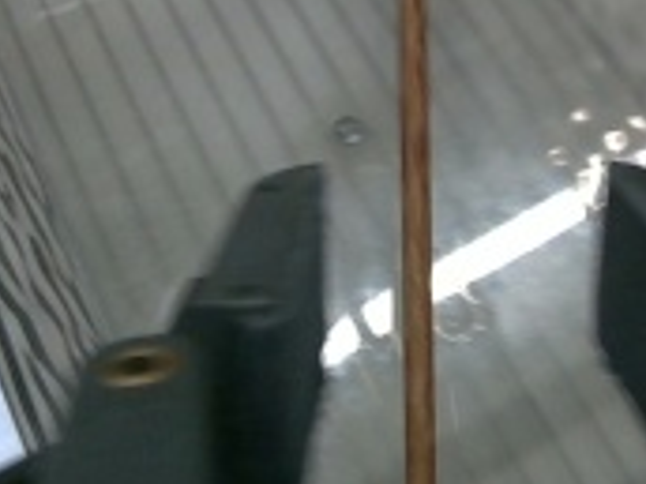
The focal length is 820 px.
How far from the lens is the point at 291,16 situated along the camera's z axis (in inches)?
8.75

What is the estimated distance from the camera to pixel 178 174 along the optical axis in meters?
0.210

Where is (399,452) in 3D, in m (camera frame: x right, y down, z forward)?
(0.018, 0.047, 0.186)

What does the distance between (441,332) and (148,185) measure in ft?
0.268

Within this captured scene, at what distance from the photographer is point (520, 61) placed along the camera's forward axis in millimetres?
214

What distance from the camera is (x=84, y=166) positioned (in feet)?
0.696

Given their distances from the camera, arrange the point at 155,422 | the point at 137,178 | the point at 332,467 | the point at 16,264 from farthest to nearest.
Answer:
the point at 137,178 > the point at 332,467 > the point at 16,264 > the point at 155,422

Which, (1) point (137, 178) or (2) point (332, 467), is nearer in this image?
(2) point (332, 467)

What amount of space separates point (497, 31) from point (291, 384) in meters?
0.164

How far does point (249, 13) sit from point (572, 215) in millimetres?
103

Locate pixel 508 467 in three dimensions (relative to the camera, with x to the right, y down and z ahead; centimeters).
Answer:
(4.2, 5.0, 18.4)

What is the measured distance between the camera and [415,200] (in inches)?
8.04

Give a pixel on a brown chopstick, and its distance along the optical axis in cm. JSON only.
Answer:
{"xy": [411, 189], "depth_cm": 20.5}

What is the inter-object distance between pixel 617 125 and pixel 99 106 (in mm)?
136

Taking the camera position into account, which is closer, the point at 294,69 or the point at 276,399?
the point at 276,399

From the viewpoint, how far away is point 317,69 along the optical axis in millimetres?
217

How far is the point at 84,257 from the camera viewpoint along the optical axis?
0.671 ft

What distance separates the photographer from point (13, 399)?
0.108m
